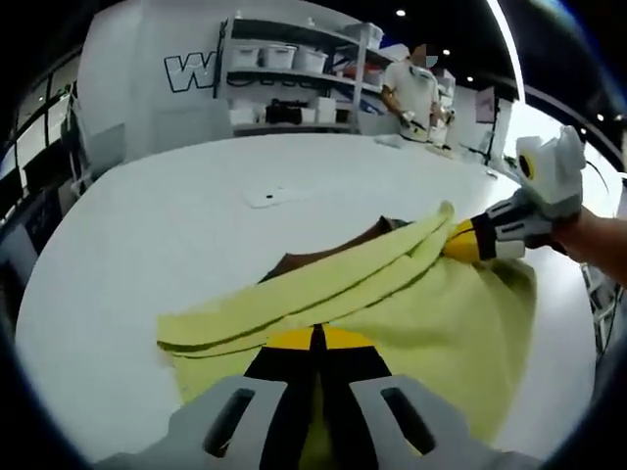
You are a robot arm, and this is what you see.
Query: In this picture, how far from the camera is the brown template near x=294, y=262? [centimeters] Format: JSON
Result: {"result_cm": 17.2}
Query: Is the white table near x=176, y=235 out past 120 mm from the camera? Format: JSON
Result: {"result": true}
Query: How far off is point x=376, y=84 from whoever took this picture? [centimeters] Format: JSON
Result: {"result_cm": 213.0}
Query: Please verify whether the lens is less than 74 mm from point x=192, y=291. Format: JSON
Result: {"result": false}
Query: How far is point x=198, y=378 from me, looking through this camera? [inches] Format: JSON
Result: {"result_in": 3.2}
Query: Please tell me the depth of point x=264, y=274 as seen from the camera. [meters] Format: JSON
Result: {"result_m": 0.166}
